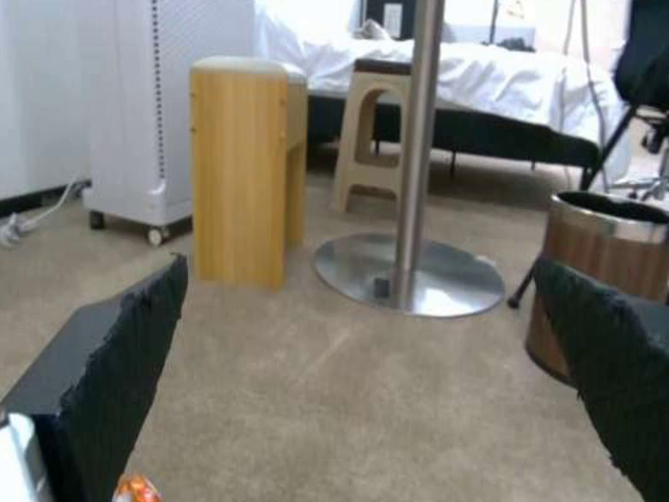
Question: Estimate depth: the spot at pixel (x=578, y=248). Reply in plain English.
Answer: The camera is 2.5 feet from the spot at pixel (x=578, y=248).

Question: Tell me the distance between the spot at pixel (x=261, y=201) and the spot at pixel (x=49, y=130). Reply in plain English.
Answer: ~3.4 feet

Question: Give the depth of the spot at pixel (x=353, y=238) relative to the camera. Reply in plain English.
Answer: I'd estimate 4.9 feet.

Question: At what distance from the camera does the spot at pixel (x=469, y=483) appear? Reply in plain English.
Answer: Around 2.1 feet.

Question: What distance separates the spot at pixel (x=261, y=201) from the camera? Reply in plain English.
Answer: Depth: 3.4 feet.

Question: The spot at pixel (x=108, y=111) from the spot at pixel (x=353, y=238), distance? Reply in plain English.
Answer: approx 2.8 feet

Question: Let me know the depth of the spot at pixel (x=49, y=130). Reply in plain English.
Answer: Approximately 5.1 feet.

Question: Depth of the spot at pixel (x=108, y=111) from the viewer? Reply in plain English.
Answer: Roughly 4.2 feet.

